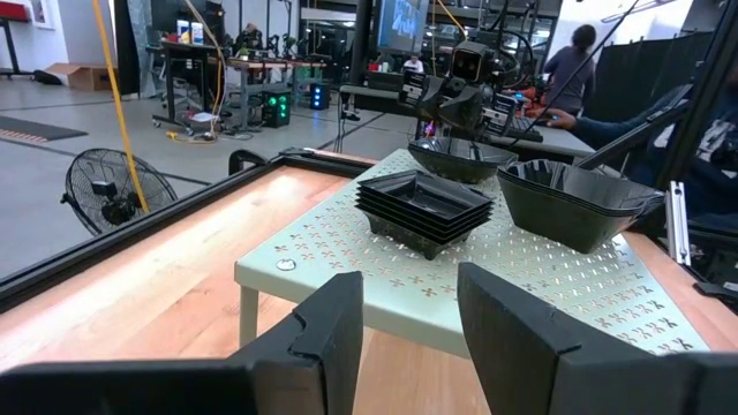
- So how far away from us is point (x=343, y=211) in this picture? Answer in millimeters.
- 261 millimeters, roughly.
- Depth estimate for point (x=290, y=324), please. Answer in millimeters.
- 70 millimeters or so.
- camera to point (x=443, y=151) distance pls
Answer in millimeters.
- It's 402 millimeters away.
